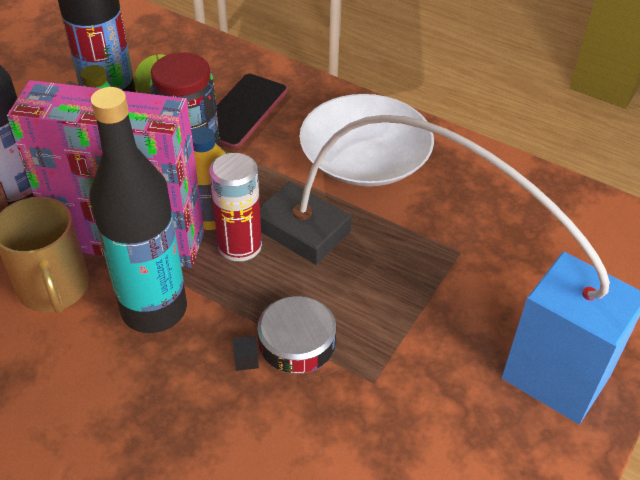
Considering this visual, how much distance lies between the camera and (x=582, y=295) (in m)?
0.806

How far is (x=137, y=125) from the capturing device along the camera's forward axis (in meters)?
0.863

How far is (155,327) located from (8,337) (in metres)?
0.163

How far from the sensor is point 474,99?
8.670 ft

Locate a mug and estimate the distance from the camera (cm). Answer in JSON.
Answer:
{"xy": [46, 263], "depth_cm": 89.8}

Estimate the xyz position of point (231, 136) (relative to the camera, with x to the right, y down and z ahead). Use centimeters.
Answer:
(-12.1, -14.1, 115.7)

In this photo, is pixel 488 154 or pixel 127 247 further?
pixel 127 247

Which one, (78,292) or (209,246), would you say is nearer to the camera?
(78,292)

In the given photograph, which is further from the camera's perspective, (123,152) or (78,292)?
(78,292)

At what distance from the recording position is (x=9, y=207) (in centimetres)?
93.3

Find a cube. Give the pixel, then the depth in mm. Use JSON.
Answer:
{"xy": [245, 353], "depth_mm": 900}

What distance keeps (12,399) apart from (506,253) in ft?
1.926

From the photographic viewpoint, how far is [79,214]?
970 millimetres

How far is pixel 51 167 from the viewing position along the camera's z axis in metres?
0.920

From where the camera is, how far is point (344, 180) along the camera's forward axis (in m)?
1.060

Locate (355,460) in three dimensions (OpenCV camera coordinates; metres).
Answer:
(0.035, 0.220, 0.847)

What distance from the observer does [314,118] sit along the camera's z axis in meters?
1.145

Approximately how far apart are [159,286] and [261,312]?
0.427ft

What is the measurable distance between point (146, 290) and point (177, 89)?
25.8 cm
